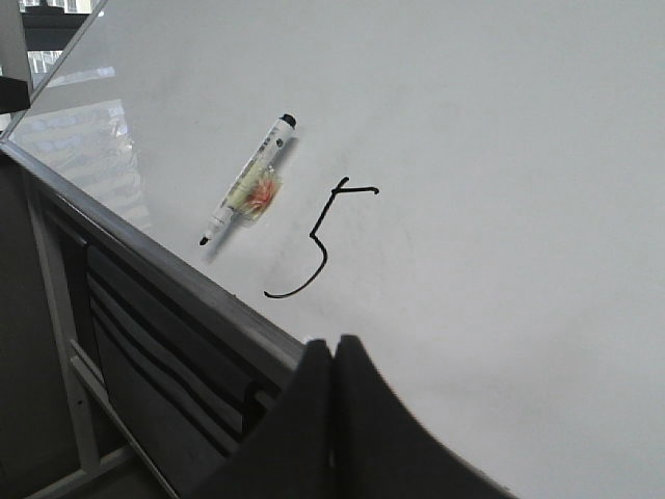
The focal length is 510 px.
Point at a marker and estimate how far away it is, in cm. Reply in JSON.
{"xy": [281, 132], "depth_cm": 44.0}
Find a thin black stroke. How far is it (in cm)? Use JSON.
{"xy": [338, 189], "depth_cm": 40.4}
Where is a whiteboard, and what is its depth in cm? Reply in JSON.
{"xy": [497, 280], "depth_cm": 30.7}
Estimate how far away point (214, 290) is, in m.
0.425
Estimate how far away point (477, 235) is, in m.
0.325
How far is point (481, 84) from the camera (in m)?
0.370
